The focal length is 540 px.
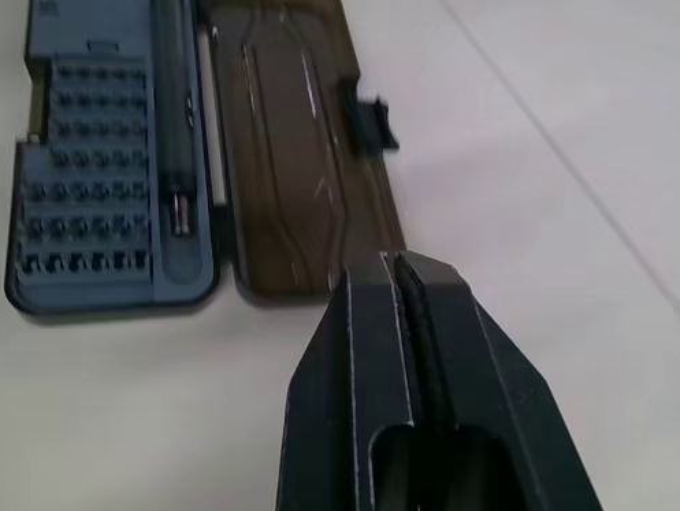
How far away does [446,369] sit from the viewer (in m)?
0.063

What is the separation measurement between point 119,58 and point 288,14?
0.381ft

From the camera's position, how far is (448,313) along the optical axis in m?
0.071

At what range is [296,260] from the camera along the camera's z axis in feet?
0.827

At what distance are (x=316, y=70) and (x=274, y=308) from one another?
0.495 feet

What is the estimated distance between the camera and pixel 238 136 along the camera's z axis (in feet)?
0.902

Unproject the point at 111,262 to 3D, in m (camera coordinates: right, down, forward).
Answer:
(-0.093, 0.003, 0.216)

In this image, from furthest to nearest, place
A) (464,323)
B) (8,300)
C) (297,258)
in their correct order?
(297,258) → (8,300) → (464,323)

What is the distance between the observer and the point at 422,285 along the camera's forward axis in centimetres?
7.6

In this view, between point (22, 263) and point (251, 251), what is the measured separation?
9.3cm

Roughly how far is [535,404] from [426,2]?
1.270 ft

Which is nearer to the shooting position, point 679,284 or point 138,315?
point 138,315

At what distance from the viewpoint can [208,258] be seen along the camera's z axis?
9.06 inches

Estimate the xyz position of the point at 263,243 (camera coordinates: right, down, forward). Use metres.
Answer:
(-0.036, -0.006, 0.251)

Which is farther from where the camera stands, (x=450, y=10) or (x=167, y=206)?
(x=450, y=10)

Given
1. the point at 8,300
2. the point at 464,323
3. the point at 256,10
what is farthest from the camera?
the point at 256,10

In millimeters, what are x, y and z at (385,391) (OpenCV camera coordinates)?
(5, 15, 61)

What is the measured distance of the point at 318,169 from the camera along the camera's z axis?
28.2cm

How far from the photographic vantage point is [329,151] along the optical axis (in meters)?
0.290

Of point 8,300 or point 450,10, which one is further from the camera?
point 450,10

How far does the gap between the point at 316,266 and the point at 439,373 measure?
0.629ft

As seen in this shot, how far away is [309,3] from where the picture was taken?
33.1 cm

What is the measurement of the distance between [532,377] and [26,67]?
0.866ft
